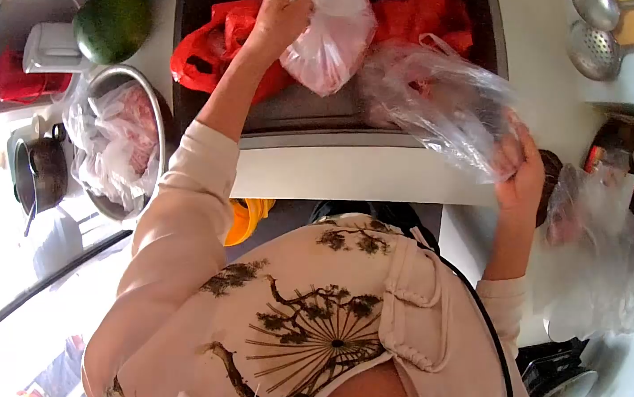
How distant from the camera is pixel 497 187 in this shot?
303 millimetres

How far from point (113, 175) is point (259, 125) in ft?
1.153

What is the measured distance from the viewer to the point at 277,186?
3.397ft

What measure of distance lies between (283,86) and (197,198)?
1.237 feet

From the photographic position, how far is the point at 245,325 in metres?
0.168

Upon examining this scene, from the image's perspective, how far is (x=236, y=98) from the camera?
0.292 meters

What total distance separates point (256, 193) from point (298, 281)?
33.53 inches

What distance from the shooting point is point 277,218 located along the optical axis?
1253mm

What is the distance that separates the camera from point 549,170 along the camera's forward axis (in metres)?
0.362

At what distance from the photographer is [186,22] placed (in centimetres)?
46.8

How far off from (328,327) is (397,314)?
6.2cm

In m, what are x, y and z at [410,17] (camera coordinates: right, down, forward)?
(0.184, -0.363, 0.432)

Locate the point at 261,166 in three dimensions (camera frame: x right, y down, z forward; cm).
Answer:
(-21.5, -12.5, 104.1)

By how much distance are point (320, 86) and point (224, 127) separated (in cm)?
17.8

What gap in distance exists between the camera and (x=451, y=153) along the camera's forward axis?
349 mm

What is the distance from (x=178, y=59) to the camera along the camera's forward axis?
361 millimetres

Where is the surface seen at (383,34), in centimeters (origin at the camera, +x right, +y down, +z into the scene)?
(13.0, -32.4, 45.4)
